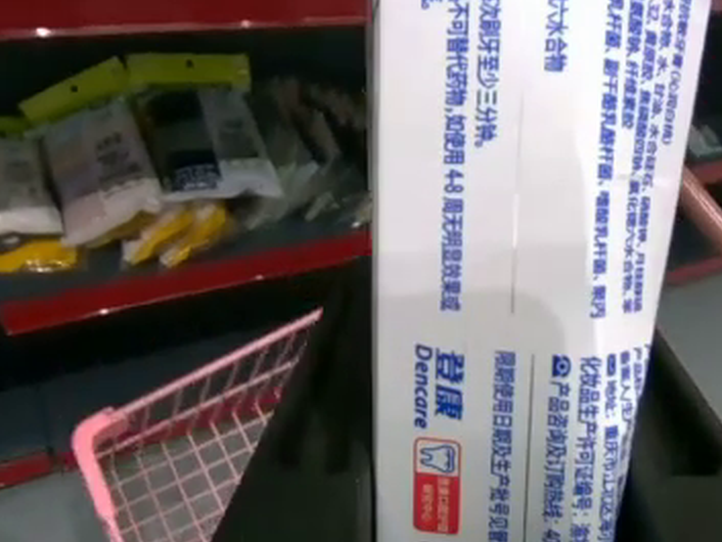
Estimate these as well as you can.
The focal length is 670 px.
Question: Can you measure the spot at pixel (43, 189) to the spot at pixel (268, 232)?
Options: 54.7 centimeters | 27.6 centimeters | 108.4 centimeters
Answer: 27.6 centimeters

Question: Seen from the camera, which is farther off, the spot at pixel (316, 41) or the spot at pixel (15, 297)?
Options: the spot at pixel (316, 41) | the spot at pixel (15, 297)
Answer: the spot at pixel (316, 41)

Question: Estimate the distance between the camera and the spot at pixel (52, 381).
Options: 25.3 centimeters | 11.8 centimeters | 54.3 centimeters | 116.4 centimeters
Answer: 116.4 centimeters

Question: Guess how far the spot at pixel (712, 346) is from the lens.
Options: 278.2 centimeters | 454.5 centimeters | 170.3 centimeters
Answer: 170.3 centimeters

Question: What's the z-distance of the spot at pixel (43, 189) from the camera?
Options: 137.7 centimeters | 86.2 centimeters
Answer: 86.2 centimeters

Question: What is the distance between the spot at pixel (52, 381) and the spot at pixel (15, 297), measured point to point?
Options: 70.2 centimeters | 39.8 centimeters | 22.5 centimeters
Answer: 39.8 centimeters

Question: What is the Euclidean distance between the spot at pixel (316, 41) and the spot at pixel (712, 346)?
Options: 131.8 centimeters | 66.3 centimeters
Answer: 131.8 centimeters

